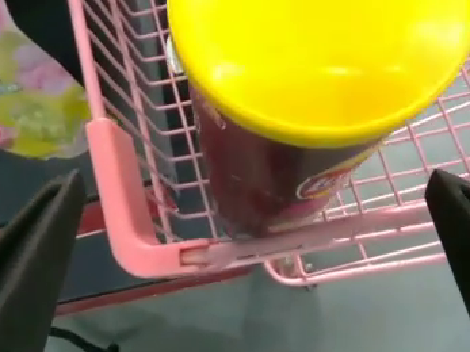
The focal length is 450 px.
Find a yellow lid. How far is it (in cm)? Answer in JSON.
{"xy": [321, 42], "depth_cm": 9.7}
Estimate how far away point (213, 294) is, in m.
0.925
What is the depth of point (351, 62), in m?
0.096
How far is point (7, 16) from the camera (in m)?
0.296
